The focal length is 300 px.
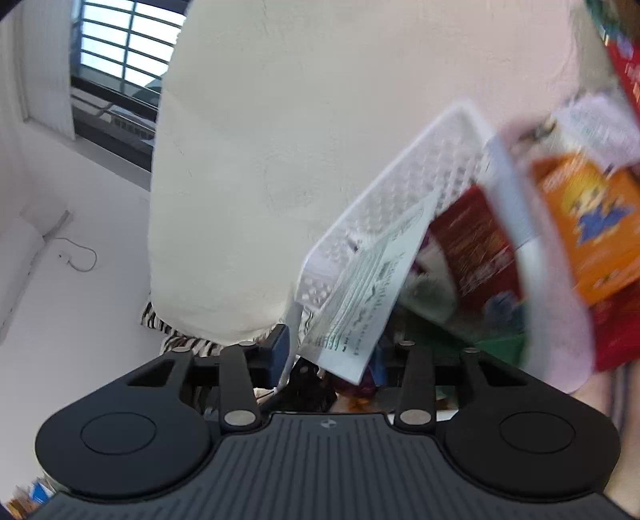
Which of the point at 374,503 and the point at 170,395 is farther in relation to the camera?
the point at 170,395

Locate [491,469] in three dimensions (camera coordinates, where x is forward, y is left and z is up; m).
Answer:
(0.039, -0.030, -0.035)

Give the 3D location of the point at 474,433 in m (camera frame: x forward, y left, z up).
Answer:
(0.050, -0.030, -0.033)

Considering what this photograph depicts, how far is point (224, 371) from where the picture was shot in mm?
80

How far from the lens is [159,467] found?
1.54 inches

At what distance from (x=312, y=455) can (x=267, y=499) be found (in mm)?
14

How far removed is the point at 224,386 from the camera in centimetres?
7.1

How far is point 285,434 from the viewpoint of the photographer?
0.178ft

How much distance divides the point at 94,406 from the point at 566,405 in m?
0.11

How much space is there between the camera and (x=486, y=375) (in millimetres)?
79

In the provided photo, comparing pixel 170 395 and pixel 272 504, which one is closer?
pixel 272 504

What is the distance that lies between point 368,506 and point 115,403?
59 mm

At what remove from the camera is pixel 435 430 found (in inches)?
2.24

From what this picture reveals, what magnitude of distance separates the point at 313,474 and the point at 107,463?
0.132 feet

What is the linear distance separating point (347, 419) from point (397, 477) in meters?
0.02

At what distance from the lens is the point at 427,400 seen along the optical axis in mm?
66

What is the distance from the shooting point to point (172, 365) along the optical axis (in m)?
0.08

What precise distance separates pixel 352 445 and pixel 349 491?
0.47 inches

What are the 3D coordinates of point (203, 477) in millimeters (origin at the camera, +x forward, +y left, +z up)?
(40, 21, -35)

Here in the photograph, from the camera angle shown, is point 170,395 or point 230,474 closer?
point 230,474

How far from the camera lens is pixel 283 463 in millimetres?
46
